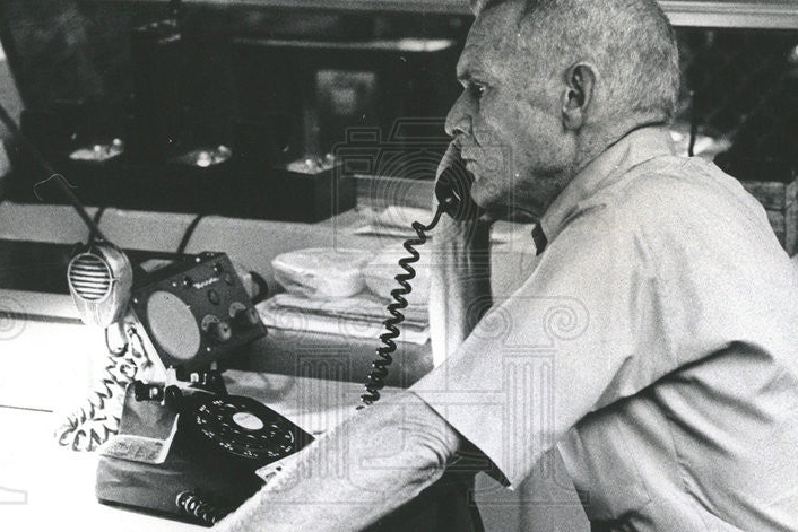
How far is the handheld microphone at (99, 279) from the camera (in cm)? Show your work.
Edge pixels: (100, 242), (100, 328)
Actual size across the line of sight: about 12.3 cm
Apparent size = 328 - 242 = 86 px
Focal length: about 1320 px
Distance from the camera = focal length * actual size / apparent size = 1320 * 12.3 / 86 = 188.8 cm
